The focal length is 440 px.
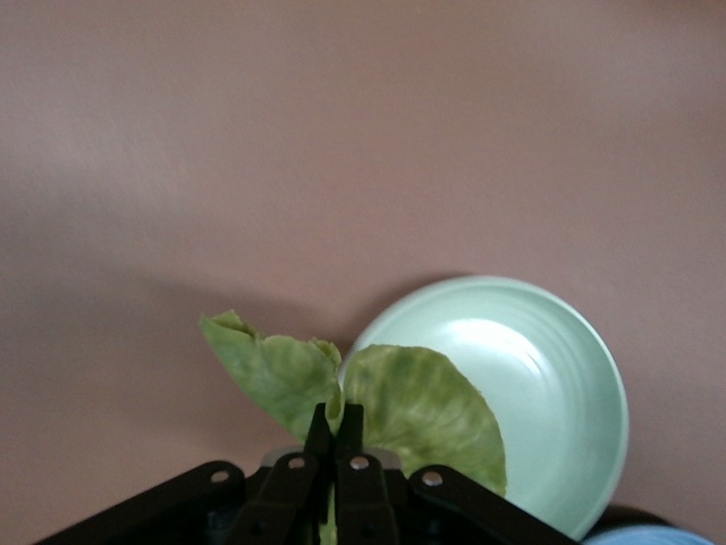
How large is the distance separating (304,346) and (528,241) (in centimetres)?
19.3

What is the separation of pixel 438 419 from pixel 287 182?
0.19 metres

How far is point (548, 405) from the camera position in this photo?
0.998 ft

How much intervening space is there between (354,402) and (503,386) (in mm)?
172

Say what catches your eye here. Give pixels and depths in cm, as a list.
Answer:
- lettuce [421,411]: 16.5 cm
- mint-green plate [533,386]: 30.3 cm

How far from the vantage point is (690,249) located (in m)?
0.32

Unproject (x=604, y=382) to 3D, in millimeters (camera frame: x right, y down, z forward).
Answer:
(160, 70, 294)

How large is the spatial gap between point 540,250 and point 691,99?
15.6 cm

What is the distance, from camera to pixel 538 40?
0.30 meters

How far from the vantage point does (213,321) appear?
0.18 metres

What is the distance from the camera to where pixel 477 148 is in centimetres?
30.0

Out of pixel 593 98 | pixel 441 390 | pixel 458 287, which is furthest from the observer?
pixel 593 98

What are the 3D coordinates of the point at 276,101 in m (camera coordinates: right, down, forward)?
(-0.059, -0.115, 0.286)

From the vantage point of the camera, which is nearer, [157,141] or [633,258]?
[157,141]

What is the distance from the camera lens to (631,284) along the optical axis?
0.31 meters

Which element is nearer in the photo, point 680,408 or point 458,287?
point 458,287

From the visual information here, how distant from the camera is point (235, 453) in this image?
29.2cm

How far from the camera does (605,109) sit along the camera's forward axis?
12.09 inches
